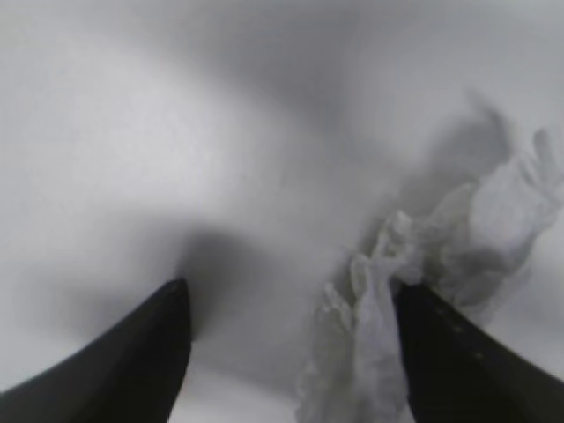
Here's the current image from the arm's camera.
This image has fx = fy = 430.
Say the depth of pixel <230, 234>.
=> 13.2 centimetres, roughly.
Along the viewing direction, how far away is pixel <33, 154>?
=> The camera is 12.5 centimetres from pixel <33, 154>.
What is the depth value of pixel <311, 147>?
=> The depth is 12.9 centimetres.
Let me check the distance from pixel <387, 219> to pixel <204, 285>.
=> That's roughly 6.1 centimetres.
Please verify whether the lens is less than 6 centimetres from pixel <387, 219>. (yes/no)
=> No
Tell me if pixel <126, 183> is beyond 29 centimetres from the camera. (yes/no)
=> No
